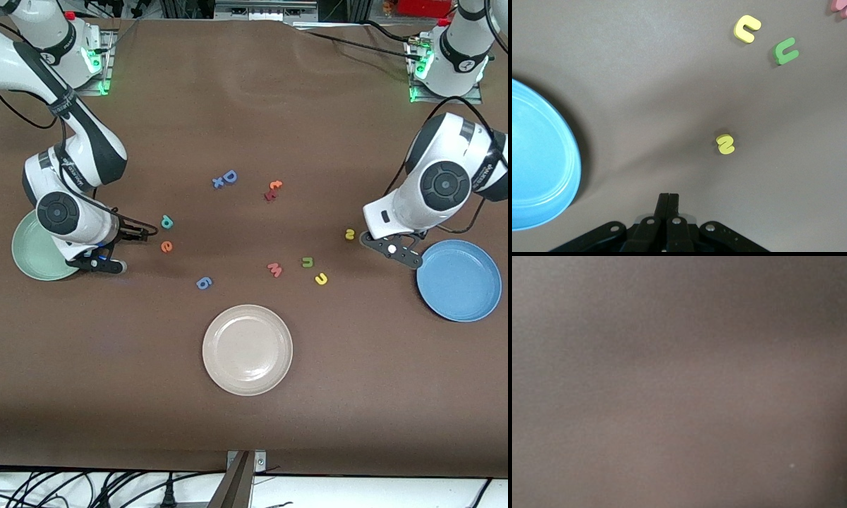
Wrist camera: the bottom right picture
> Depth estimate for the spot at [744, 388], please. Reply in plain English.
From the viewpoint of this photo, the spot at [744, 388] is 13.7 centimeters away.
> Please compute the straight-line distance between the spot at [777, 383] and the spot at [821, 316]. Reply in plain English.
The spot at [777, 383] and the spot at [821, 316] are 2.3 centimeters apart.
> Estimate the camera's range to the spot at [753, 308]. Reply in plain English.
Measured from the camera, the spot at [753, 308] is 12.9 centimeters away.
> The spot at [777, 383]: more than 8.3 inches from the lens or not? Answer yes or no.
No
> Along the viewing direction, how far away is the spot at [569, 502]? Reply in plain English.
The spot at [569, 502] sits 15.5 centimeters from the camera.
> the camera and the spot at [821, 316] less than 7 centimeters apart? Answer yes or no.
No
